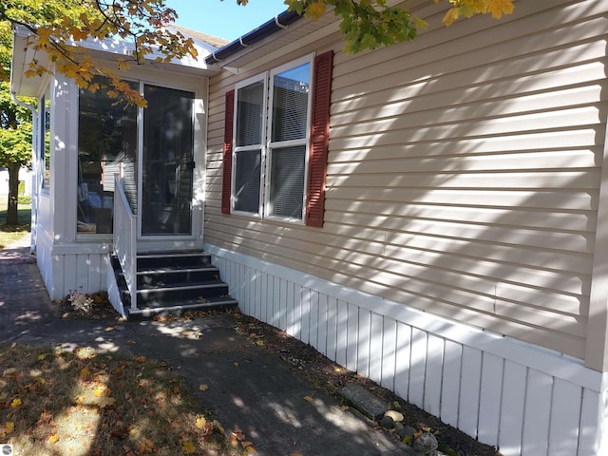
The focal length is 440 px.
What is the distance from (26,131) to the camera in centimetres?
1225

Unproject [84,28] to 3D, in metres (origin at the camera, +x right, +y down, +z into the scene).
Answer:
(-2.33, -2.10, 4.61)

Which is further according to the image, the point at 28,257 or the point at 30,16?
the point at 30,16

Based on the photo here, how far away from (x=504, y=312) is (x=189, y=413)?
2.25m

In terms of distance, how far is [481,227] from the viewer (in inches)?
112

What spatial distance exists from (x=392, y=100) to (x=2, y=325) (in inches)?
186

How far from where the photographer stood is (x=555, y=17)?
8.14 feet

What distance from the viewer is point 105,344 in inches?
172

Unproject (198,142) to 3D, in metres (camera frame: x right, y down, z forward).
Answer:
(-1.64, -1.32, 6.75)

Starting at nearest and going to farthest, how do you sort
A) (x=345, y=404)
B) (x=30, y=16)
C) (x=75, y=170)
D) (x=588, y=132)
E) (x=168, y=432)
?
(x=588, y=132) → (x=168, y=432) → (x=345, y=404) → (x=75, y=170) → (x=30, y=16)

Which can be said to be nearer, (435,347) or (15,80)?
(435,347)

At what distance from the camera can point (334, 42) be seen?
4.21 m

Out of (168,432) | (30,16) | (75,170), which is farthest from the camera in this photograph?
(30,16)

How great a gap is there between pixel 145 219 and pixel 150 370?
3181mm

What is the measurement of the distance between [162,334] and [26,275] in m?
4.14

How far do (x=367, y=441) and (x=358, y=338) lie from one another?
3.44 ft

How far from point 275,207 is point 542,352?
129 inches

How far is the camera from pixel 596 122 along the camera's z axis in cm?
229

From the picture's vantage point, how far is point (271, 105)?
5.20 m

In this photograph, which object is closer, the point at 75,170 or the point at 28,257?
the point at 75,170

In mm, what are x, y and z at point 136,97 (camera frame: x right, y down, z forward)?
(-1875, -1461, 4871)

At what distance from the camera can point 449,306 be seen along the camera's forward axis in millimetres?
3078

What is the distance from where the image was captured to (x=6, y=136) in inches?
460
